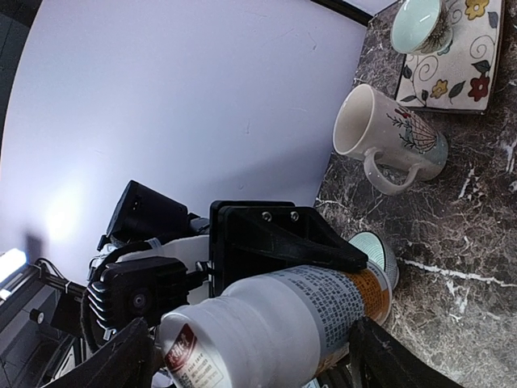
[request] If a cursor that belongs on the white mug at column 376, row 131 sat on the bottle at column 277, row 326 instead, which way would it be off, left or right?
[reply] left
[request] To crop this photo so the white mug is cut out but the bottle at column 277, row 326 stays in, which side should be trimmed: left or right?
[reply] right
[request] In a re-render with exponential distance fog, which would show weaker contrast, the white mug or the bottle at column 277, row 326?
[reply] the white mug
